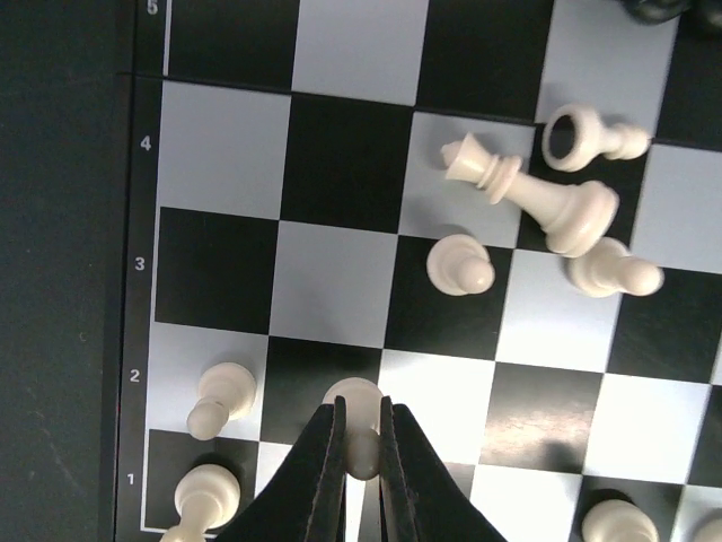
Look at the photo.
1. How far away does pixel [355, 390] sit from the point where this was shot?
Pixel [355, 390] sits about 119mm away.
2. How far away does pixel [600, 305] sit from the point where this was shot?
Pixel [600, 305] sits about 120mm away.
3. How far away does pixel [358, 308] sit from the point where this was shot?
Pixel [358, 308] sits about 120mm away.
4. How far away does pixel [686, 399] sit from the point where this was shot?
Pixel [686, 399] sits about 125mm away.
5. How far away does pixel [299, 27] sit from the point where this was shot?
Pixel [299, 27] sits about 109mm away.
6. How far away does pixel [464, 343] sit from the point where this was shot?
Pixel [464, 343] sits about 121mm away.
